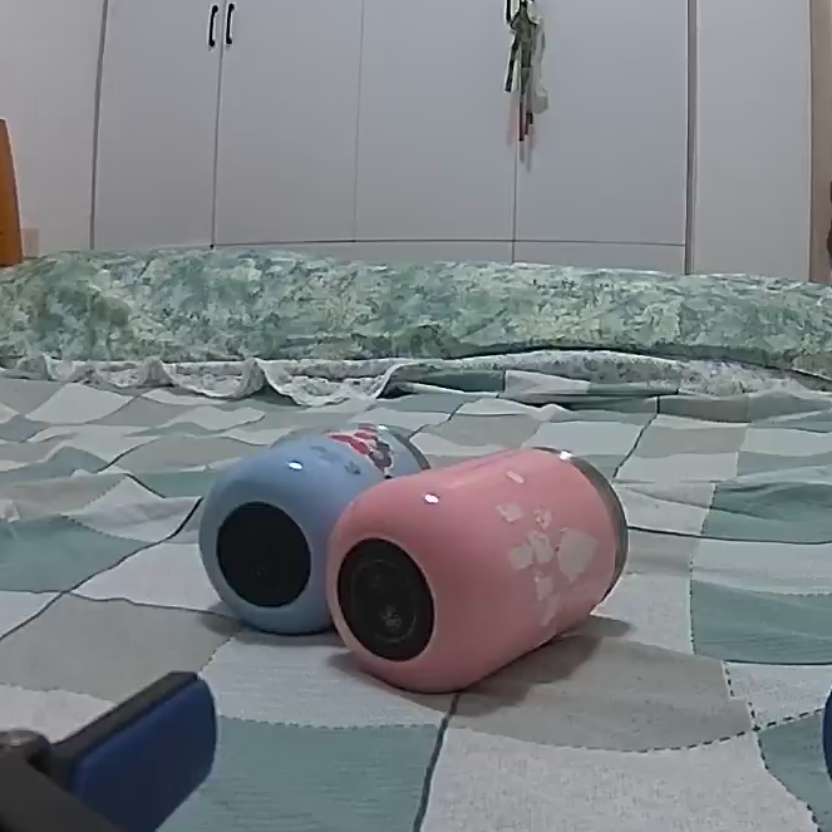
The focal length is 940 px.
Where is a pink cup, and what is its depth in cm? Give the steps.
Position in the image: (453, 572)
Endpoints: (453, 465), (502, 666)
Span in the image = sqrt((502 - 453)^2 + (666 - 465)^2) = 207 px
True span: about 7.7 cm
Depth = focal length * true span / span in the image = 940 * 7.7 / 207 = 35.0 cm
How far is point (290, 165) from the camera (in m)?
2.399
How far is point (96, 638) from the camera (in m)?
0.365
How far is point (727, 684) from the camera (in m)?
0.324
